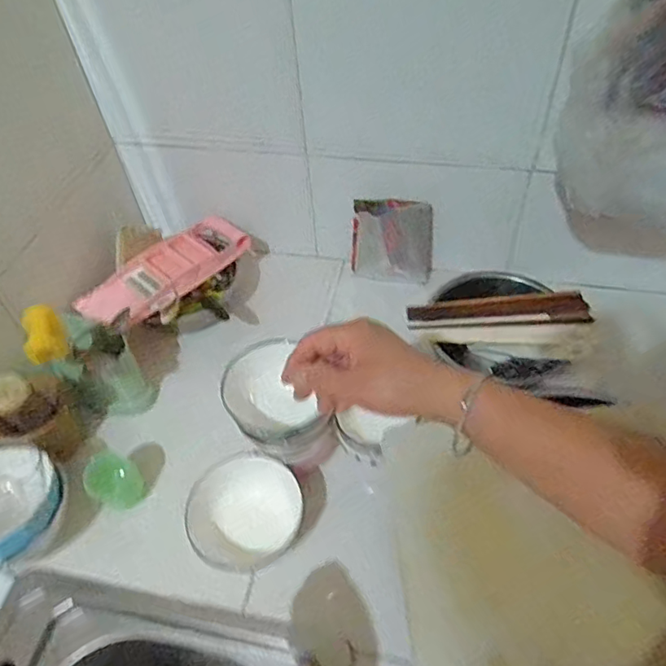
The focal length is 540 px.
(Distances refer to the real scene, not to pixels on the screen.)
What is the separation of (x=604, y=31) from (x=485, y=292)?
1.131 feet

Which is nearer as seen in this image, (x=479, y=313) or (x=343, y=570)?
(x=343, y=570)

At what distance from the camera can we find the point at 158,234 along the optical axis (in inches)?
35.22

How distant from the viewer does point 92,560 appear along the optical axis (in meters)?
0.638

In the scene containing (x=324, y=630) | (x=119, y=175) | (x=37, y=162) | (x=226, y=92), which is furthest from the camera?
(x=119, y=175)

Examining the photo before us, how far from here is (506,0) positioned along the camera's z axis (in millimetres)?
669

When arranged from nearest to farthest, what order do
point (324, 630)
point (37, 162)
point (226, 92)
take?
1. point (324, 630)
2. point (37, 162)
3. point (226, 92)

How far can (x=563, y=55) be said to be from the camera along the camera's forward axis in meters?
0.637

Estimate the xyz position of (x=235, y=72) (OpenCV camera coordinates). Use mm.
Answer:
(-139, -371, 772)

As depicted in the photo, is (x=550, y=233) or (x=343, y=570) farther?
(x=550, y=233)

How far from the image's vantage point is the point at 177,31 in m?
0.742

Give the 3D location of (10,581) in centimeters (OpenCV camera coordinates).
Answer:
(-37.8, 29.2, 63.5)

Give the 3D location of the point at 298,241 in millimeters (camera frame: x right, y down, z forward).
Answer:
(-61, -162, 957)

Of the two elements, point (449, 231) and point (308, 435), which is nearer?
point (308, 435)

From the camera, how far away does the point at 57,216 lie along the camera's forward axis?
765mm

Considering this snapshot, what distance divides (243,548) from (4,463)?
29.9cm

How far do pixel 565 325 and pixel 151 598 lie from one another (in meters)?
0.612

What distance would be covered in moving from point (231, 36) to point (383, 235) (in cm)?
35.1

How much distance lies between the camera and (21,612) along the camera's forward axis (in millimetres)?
610

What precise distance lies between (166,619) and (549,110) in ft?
2.515

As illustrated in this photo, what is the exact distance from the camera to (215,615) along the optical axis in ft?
1.987

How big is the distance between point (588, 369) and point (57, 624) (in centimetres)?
70.5

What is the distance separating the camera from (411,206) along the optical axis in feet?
2.739
